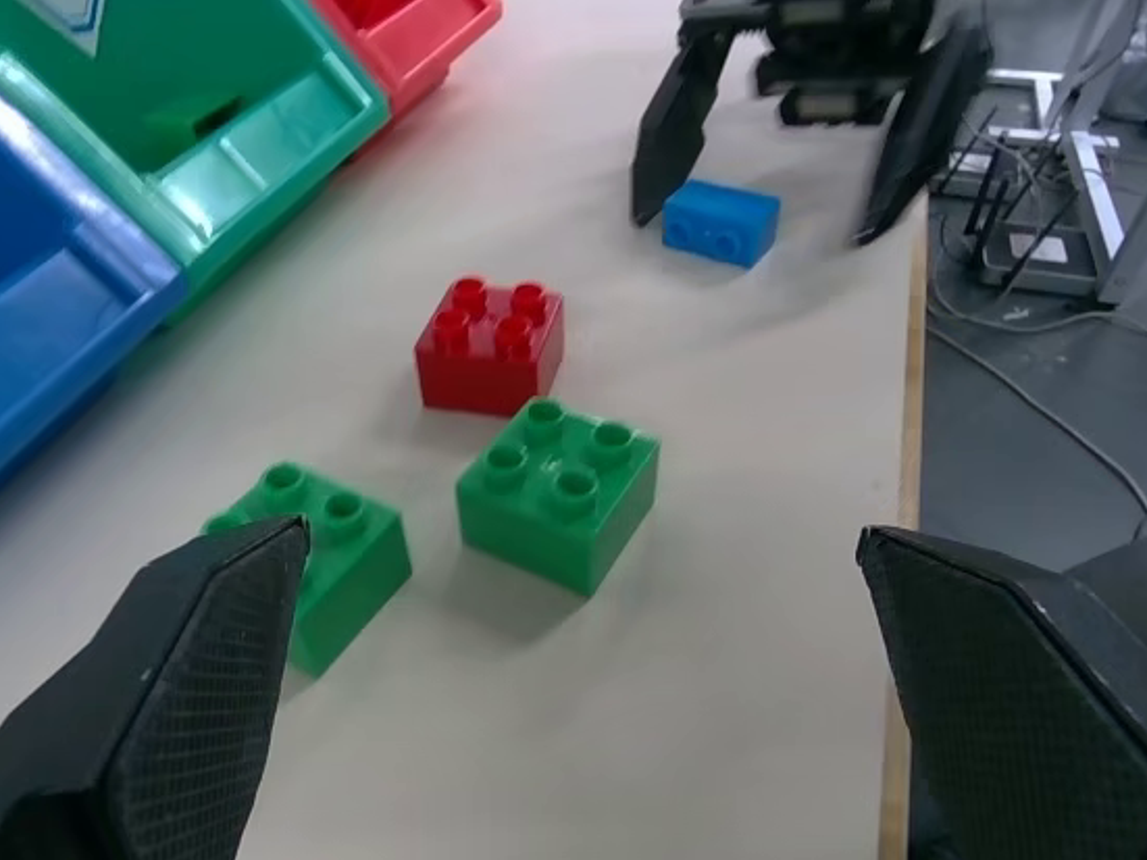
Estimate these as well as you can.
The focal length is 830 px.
Give the true size of the blue block located at (721, 223) along its longest axis. 3.6cm
Find the true width of the green block located at (554, 496). 3.8cm
Give me the depth of the green block located at (554, 496). 16.5cm
what is distance of the blue block located at (721, 223) to the camera 25.8cm
Checking: how far is the blue block located at (721, 223) from the red block located at (490, 350)? 9.8cm
